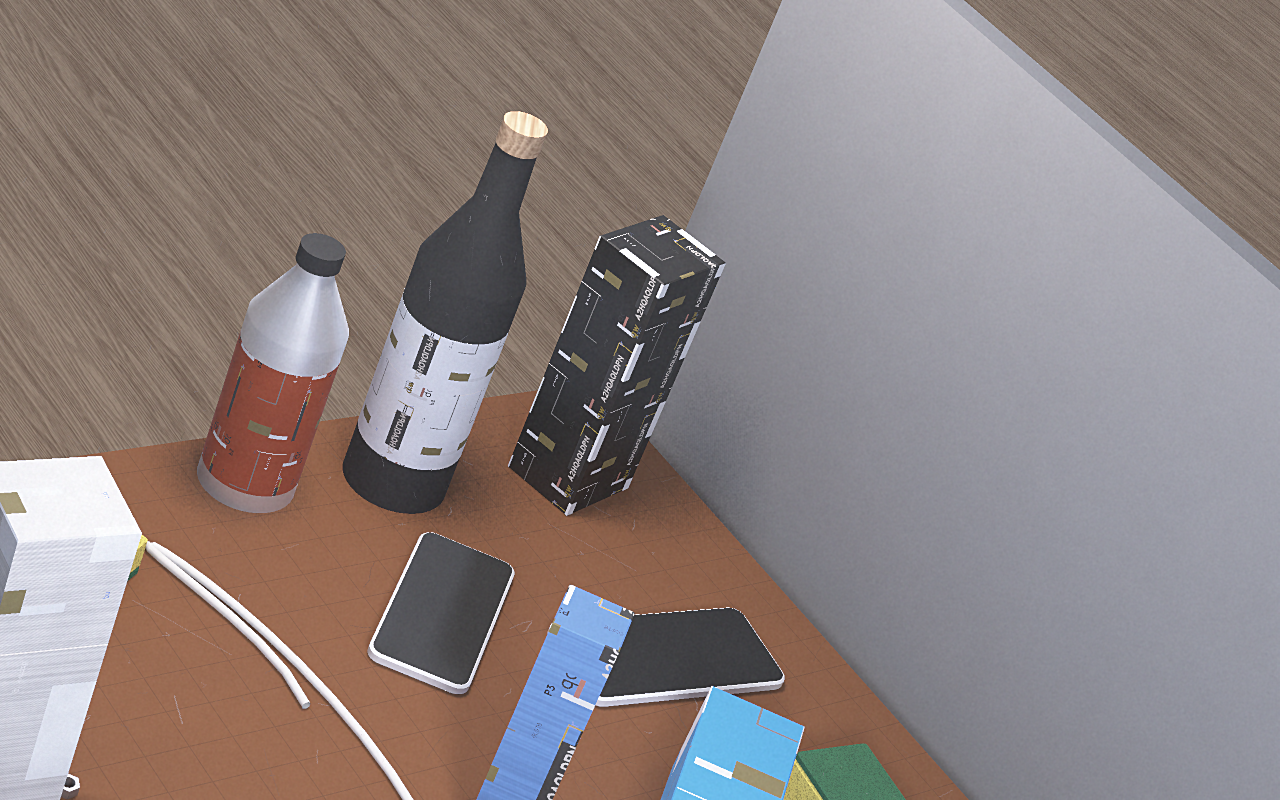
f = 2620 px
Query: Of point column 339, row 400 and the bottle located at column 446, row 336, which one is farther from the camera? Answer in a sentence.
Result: In this photo, of the bottle located at column 446, row 336 and point column 339, row 400, the more distant one is point column 339, row 400.
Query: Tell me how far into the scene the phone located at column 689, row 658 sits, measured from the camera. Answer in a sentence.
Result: The camera sees the phone located at column 689, row 658 at a depth of 179 cm.
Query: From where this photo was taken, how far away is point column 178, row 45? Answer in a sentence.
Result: Point column 178, row 45 is at a depth of 352 cm.
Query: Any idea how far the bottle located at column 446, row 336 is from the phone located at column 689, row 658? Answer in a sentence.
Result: Going straight from the bottle located at column 446, row 336 to the phone located at column 689, row 658 covers 28 cm.
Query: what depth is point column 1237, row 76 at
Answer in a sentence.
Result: The camera sees point column 1237, row 76 at a depth of 473 cm.
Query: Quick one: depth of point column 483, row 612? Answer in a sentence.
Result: The depth at point column 483, row 612 is 176 cm.
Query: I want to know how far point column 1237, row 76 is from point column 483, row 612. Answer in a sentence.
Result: The real-world distance between point column 1237, row 76 and point column 483, row 612 is approximately 328 cm.
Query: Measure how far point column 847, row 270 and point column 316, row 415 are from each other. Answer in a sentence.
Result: In the real scene, point column 847, row 270 and point column 316, row 415 are separated by 40 cm, point to point.
